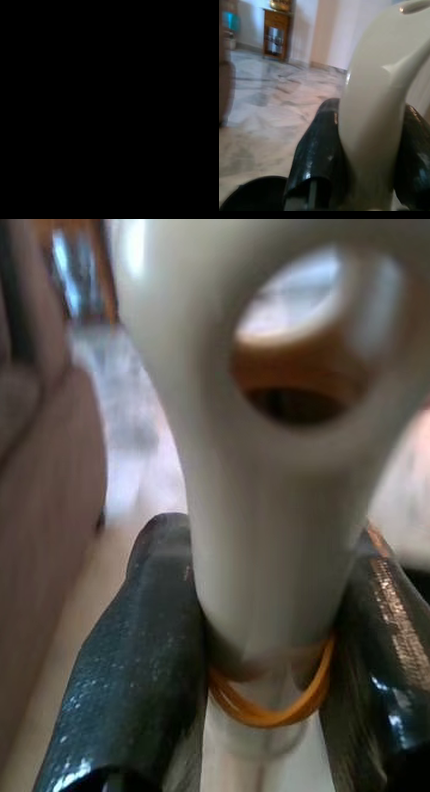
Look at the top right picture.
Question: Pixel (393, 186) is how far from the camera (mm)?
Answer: The camera is 63 mm from pixel (393, 186).

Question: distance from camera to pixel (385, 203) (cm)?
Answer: The camera is 6.1 cm from pixel (385, 203).

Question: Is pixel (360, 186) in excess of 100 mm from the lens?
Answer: no

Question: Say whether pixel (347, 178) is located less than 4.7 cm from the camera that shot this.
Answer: no

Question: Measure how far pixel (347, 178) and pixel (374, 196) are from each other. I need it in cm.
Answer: Approximately 1.2 cm.

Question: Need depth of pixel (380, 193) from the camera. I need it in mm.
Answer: 62 mm, roughly.

